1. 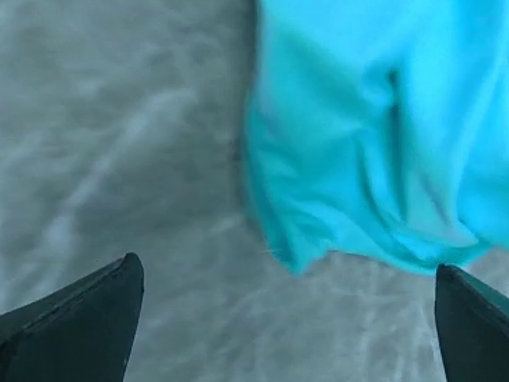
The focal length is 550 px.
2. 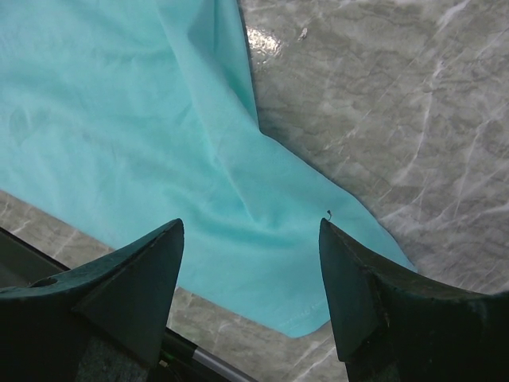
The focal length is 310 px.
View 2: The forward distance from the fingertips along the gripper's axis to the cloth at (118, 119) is 12.9 cm.
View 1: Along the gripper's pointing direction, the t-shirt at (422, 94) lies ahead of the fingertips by 12.7 cm.
